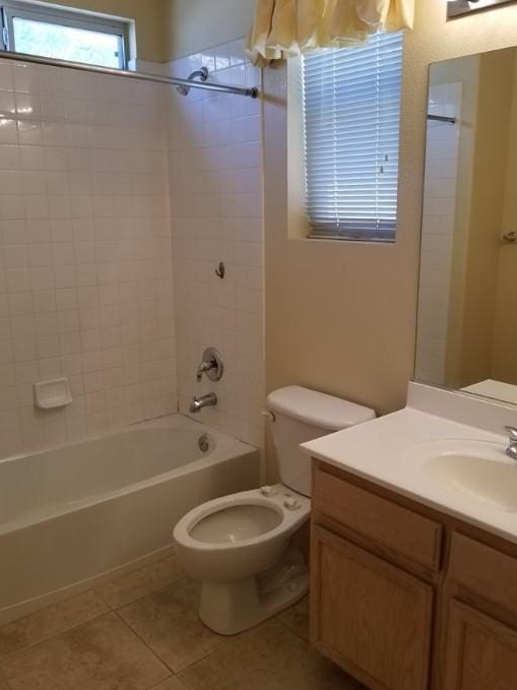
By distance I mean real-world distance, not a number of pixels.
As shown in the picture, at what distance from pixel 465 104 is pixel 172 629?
6.60 feet

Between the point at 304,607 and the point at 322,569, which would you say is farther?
the point at 304,607

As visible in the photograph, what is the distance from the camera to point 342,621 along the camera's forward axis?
5.79 feet

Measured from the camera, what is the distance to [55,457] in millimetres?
2819

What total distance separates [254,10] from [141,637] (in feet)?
7.87

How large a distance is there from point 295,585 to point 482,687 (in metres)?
1.06

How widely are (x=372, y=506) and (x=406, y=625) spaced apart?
32 centimetres

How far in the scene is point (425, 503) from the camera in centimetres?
143

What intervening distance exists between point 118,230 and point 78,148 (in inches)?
16.0

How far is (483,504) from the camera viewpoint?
143cm

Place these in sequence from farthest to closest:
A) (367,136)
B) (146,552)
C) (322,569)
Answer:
(146,552) > (367,136) > (322,569)

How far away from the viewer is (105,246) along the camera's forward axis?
9.37ft

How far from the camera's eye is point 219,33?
2559mm

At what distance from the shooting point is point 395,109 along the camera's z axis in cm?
203

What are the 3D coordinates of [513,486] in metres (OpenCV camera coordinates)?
(0.68, 0.37, 1.59)

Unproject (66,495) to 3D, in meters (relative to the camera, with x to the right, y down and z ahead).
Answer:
(-0.92, 0.72, 2.83)

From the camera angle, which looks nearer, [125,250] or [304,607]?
[304,607]

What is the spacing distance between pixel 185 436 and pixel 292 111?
5.40 feet

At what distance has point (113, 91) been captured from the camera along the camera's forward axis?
276cm

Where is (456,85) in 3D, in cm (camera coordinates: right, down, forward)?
(58, -76, 176)

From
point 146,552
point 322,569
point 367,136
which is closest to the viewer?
point 322,569

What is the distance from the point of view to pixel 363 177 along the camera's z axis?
2195 millimetres

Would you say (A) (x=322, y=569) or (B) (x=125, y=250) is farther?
(B) (x=125, y=250)
